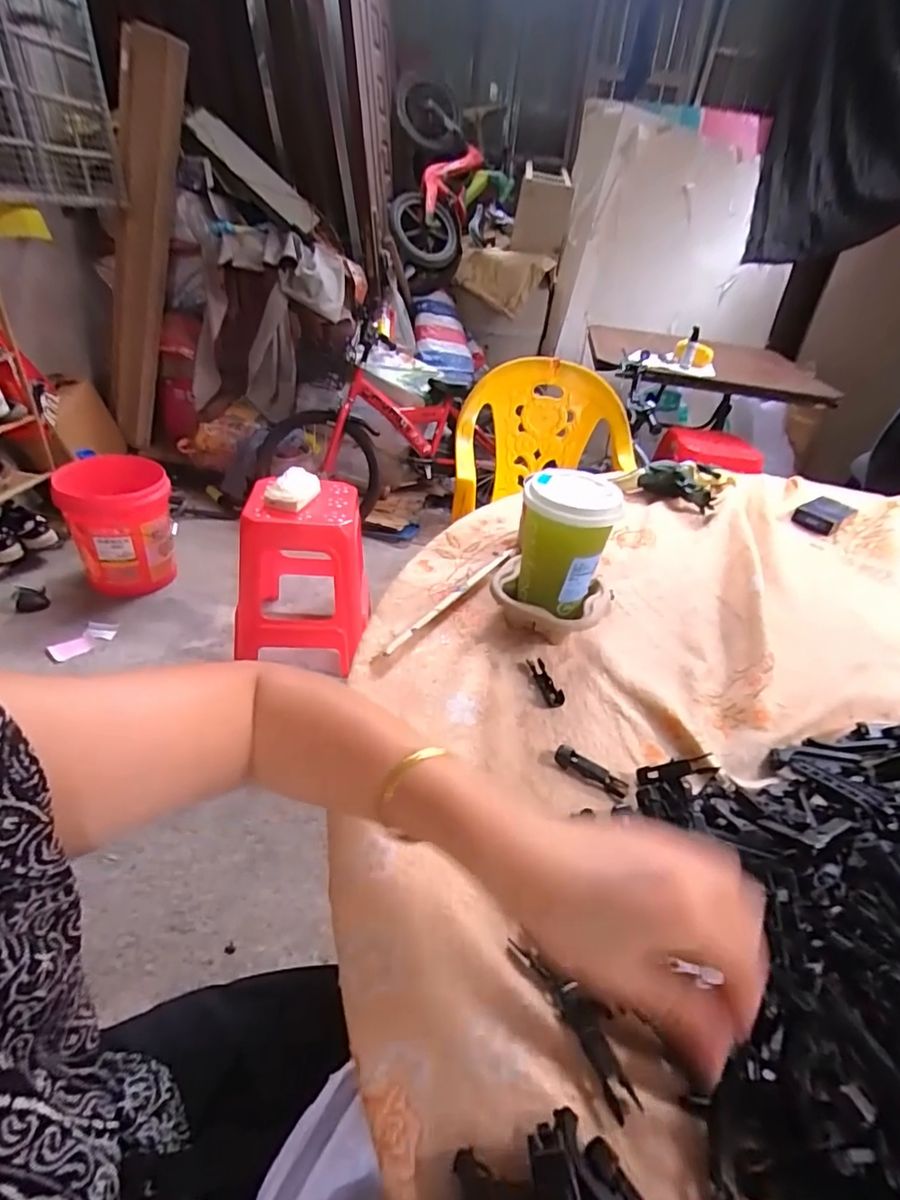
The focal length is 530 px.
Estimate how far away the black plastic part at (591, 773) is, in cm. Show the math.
Opposite edges: (555, 751), (627, 795)
Actual size ≈ 6.4 cm
Size in pixels = √((627 - 555)² + (795 - 751)²) = 84 px
Depth = focal length · actual size / size in pixels = 530 · 6.4 / 84 = 40.4 cm
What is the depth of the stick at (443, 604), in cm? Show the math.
Opposite edges: (381, 657), (515, 549)
Actual size ≈ 18.3 cm
Size in pixels = √((515 - 381)² + (657 - 549)²) = 172 px
Depth = focal length · actual size / size in pixels = 530 · 18.3 / 172 = 56.4 cm
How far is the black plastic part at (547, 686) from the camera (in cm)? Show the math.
Opposite edges: (530, 659), (559, 707)
Actual size ≈ 5.0 cm
Size in pixels = √((559 - 530)² + (707 - 659)²) = 56 px
Depth = focal length · actual size / size in pixels = 530 · 5.0 / 56 = 47.3 cm
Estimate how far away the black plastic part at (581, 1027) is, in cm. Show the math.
Opposite edges: (509, 940), (624, 1121)
Actual size ≈ 11.2 cm
Size in pixels = √((624 - 509)² + (1121 - 940)²) = 214 px
Depth = focal length · actual size / size in pixels = 530 · 11.2 / 214 = 27.7 cm
